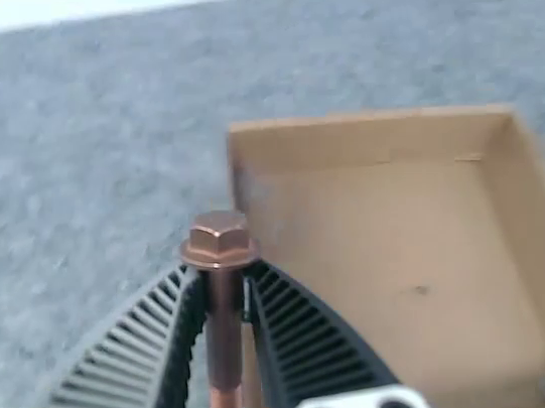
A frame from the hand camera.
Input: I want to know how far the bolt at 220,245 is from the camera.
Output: Roughly 105 millimetres.
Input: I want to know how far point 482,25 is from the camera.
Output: Roughly 350 millimetres.
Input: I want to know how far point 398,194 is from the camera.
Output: Roughly 264 millimetres.
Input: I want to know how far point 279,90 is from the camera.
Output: Roughly 308 millimetres.
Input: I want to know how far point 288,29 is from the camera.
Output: Roughly 340 millimetres.
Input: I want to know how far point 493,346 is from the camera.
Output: Roughly 219 millimetres.
